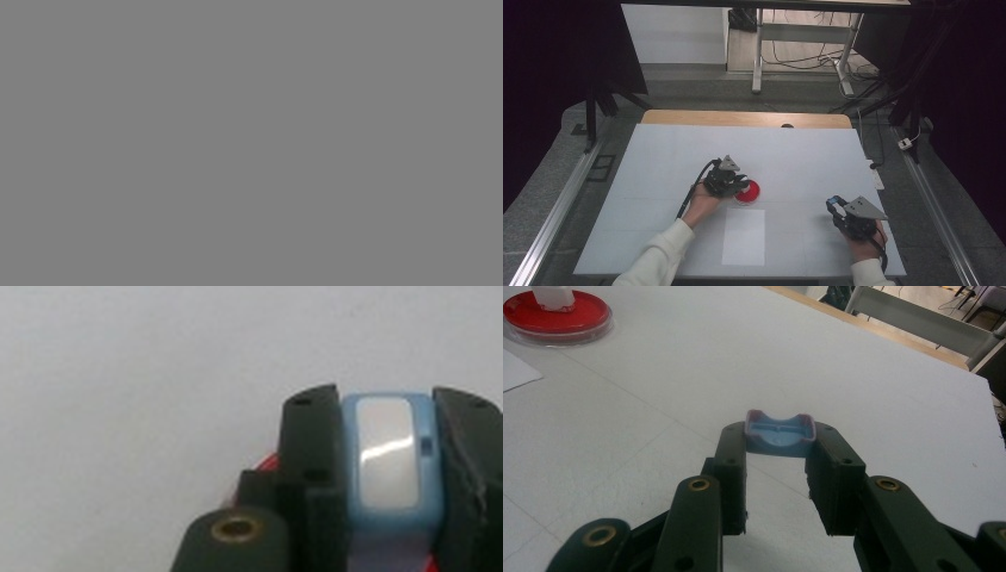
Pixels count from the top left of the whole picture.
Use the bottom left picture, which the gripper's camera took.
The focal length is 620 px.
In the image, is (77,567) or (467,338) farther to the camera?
(467,338)

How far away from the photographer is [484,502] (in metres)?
0.079

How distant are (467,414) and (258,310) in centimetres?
10.6

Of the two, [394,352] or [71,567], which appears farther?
[394,352]

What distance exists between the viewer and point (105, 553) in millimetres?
153

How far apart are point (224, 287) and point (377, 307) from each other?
1.89 inches

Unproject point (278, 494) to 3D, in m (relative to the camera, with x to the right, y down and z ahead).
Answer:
(0.004, 0.009, 0.088)

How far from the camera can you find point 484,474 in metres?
0.082

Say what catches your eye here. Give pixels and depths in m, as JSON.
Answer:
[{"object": "small glossy blue-and-white block", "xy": [388, 463], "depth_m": 0.099}]

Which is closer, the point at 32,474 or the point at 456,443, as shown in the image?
the point at 456,443

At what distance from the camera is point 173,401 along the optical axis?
0.582 feet

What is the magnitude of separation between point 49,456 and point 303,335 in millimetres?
79

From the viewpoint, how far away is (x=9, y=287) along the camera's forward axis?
20.3cm

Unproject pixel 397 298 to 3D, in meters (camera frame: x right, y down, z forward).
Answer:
(0.047, -0.041, 0.196)

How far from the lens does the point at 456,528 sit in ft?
0.295

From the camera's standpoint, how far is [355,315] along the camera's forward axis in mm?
193

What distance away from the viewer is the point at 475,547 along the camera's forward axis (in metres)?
0.081
